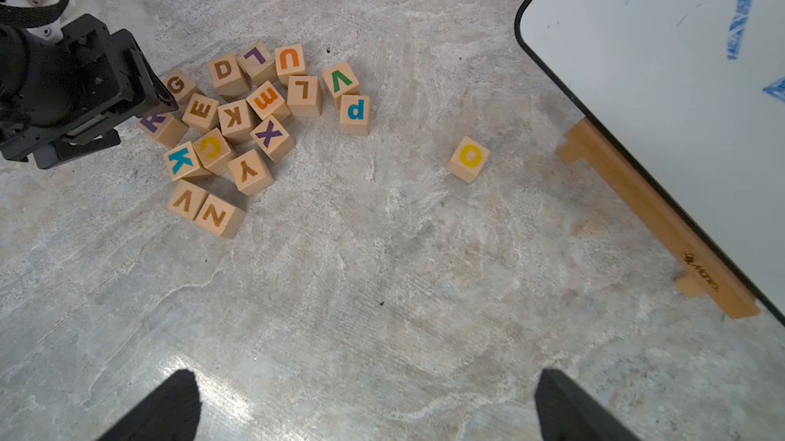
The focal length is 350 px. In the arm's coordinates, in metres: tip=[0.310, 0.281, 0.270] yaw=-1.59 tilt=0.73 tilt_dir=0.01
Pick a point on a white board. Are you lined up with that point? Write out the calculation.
White board: at (711, 88)
Spot straight below the gripper: (381, 317)
Gap right in the image: about 0.238 m
Gap up in the image: about 0.158 m
Image right, in the arm's axes = (cos(yaw), sin(yaw)) = (cos(-1.59), sin(-1.59)) = (-0.019, -1.000)
Image up, in the arm's axes = (-sin(yaw), cos(yaw)) = (1.000, -0.019)
Move = gap right * image right + gap up * image up = 0.238 * (-0.019, -1.000) + 0.158 * (1.000, -0.019) = (0.153, -0.241) m
Goal = tip + move = (0.310, 0.281) + (0.153, -0.241) = (0.463, 0.040) m
Distance to move = sqrt(0.153^2 + (-0.241)^2) = 0.285 m
Lined up (within 0.02 m)? 0.285 >= 0.02, so no
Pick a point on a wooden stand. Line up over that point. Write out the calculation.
Wooden stand: at (658, 220)
Spot straight below the gripper: (381, 317)
Gap right in the image: about 0.235 m
Gap up in the image: about 0.080 m
Image right, in the arm's axes = (cos(yaw), sin(yaw)) = (cos(-1.59), sin(-1.59)) = (-0.019, -1.000)
Image up, in the arm's axes = (-sin(yaw), cos(yaw)) = (1.000, -0.019)
Move = gap right * image right + gap up * image up = 0.235 * (-0.019, -1.000) + 0.080 * (1.000, -0.019) = (0.076, -0.237) m
Goal = tip + move = (0.310, 0.281) + (0.076, -0.237) = (0.386, 0.044) m
Distance to move = sqrt(0.076^2 + (-0.237)^2) = 0.249 m
Lined up before the move (within 0.02 m)? 0.249 >= 0.02, so no
